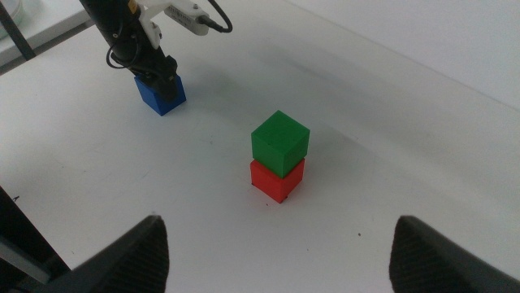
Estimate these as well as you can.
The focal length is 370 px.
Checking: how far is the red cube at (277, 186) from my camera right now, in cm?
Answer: The distance from the camera to the red cube at (277, 186) is 44.8 cm.
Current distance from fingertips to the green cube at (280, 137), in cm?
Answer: The separation between the fingertips and the green cube at (280, 137) measures 29.4 cm.
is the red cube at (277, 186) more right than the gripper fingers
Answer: yes
